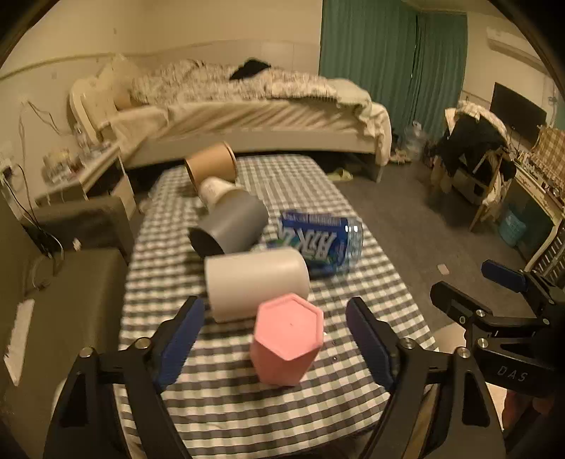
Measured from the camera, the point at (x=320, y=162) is 1.640m away.
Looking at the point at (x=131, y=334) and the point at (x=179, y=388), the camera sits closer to the point at (x=179, y=388).
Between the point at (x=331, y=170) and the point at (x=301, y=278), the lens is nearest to the point at (x=301, y=278).
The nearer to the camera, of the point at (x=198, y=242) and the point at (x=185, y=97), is the point at (x=198, y=242).
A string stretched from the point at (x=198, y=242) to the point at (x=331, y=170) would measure 1.510m.
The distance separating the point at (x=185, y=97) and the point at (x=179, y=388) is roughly 1.453m.
